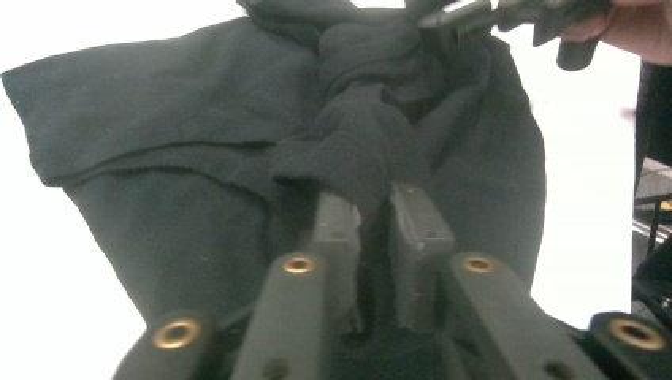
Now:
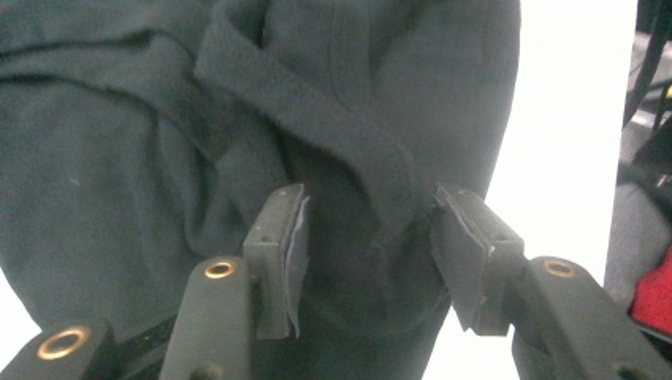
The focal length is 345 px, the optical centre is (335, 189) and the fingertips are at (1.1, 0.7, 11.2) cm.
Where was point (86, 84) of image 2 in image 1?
[213, 178]
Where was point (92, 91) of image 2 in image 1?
[219, 184]
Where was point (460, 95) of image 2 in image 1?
[504, 217]
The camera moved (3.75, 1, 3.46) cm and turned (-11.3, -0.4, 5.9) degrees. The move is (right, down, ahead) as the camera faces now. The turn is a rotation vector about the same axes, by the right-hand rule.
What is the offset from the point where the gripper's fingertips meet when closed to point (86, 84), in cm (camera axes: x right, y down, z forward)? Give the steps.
Match in image 1: (213, 178)
Lens distortion: small
Without the rotation = (213, 178) rotated by (11.3, 0.4, -5.9) degrees = (209, 122)
Disparity in x = 209 - 86 = 123 px
Pixels from centre = 209 - 335 = -126 px
Depth = (focal length * move right - pixels from centre * move ahead) / disparity = (345 * 3.75 - (-126) * 3.46) / 123 = (1293.75 - (-435.96)) / 123 = 1729.71 / 123 = 14.1 cm
Right of the camera = (x - centre x) * depth / focal length = (86 - 335) * 14.1 / 345 = -10.2 cm
Down from the camera = (y - centre y) * depth / focal length = (84 - 189) * 14.1 / 345 = -4.3 cm
From the fingertips = (right, down, depth) - fingertips = (-10.2, -4.3, 14.1) - (1.1, 0.7, 11.2) = (-11.3, -5.0, 2.9) cm
Would closing now pinch that exact spot? no
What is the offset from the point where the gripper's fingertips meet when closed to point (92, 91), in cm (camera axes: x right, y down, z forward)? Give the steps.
Match in image 1: (219, 184)
Lens distortion: small
Without the rotation = (219, 184) rotated by (11.3, 0.4, -5.9) degrees = (216, 127)
Disparity in x = 216 - 92 = 124 px
Pixels from centre = 216 - 335 = -119 px
Depth = (focal length * move right - pixels from centre * move ahead) / disparity = (345 * 3.75 - (-119) * 3.46) / 124 = (1293.75 - (-411.74)) / 124 = 1705.49 / 124 = 13.8 cm
Right of the camera ~ -9.9 cm
Down from the camera ~ -4.0 cm
From the fingertips = (right, down, depth) - fingertips = (-9.9, -4.0, 13.8) - (1.1, 0.7, 11.2) = (-11.0, -4.7, 2.6) cm
Would closing now pinch that exact spot? no
